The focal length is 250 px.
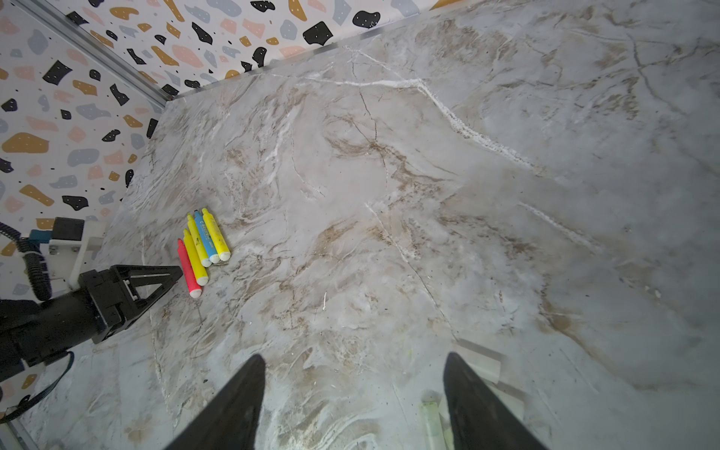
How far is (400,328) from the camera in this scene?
9.66 inches

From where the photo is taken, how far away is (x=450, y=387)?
87 millimetres

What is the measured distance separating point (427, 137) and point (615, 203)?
179 millimetres

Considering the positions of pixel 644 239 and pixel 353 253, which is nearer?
pixel 644 239

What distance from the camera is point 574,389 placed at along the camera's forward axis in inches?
7.16

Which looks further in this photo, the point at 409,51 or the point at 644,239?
the point at 409,51

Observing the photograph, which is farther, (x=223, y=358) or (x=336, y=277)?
(x=223, y=358)

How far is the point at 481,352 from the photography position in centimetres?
21.3

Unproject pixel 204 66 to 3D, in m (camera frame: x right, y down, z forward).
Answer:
(-0.356, -0.348, 0.600)

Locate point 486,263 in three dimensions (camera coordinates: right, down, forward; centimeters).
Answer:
(12.1, 3.5, 23.3)

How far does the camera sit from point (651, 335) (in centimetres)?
17.5

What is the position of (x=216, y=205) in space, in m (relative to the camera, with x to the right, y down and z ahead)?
(-0.238, -0.028, 0.437)

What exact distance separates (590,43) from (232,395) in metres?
0.400

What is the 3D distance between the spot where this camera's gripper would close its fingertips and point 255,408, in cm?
3.5

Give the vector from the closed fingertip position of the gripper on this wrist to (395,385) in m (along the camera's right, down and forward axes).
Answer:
(0.038, 0.089, 0.137)

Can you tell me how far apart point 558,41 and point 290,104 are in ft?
1.230

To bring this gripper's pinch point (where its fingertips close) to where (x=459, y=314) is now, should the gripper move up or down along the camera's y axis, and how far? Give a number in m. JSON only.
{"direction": "down", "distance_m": 0.027}

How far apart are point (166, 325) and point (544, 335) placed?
0.485 m

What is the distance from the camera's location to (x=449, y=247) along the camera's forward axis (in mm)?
251

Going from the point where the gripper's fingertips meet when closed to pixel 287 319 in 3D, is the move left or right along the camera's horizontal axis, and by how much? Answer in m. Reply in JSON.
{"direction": "left", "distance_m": 0.079}

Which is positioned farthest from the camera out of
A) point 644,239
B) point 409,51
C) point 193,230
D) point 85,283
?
point 193,230

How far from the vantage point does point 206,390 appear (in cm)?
31.8

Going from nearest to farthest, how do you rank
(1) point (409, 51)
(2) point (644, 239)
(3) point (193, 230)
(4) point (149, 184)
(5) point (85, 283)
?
1. (2) point (644, 239)
2. (5) point (85, 283)
3. (1) point (409, 51)
4. (3) point (193, 230)
5. (4) point (149, 184)

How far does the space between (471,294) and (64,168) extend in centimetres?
85.2

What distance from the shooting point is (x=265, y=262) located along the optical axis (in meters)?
0.347

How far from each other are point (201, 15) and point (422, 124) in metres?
0.495

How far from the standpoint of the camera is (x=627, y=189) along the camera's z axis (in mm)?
207
